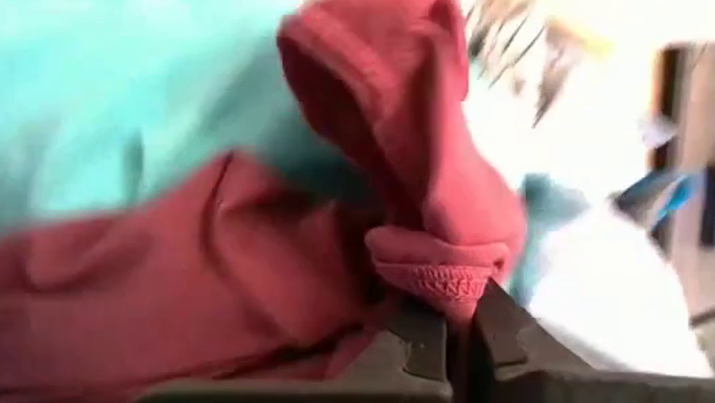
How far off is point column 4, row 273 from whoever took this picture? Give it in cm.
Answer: 12cm.
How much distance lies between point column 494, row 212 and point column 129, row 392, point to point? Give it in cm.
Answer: 10cm.
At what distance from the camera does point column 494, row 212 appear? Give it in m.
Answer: 0.09m.
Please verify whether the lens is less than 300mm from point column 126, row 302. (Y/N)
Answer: Y.
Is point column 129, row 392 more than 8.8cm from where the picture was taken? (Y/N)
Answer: Y.
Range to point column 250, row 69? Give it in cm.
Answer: 15cm.
